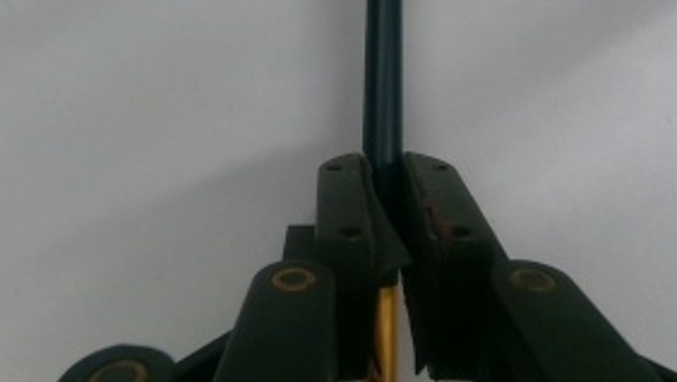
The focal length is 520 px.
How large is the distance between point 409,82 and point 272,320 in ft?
0.229

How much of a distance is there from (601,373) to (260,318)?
0.037m

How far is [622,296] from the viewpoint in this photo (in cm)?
12.0

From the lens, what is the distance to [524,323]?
2.44 inches

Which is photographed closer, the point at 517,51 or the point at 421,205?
the point at 421,205

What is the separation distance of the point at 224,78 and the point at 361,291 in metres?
0.062

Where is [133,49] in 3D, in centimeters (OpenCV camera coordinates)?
(-4.6, -3.1, 11.4)

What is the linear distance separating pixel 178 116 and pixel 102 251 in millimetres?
35

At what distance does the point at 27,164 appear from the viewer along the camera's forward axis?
116 mm

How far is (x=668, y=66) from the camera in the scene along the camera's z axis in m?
0.116

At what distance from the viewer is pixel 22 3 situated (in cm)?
11.3

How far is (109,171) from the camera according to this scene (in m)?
0.116

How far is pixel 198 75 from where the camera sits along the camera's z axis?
115 millimetres

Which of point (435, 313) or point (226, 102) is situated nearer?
point (435, 313)

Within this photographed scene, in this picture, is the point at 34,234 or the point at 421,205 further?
the point at 34,234

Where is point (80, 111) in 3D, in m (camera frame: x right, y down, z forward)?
(-0.058, -0.018, 0.115)

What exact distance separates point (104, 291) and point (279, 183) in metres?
0.047

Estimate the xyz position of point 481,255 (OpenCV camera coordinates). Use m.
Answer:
(0.020, 0.009, 0.073)

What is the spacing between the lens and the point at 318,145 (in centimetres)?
11.6

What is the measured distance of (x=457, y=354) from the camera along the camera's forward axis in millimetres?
77

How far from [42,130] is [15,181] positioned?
0.013 meters
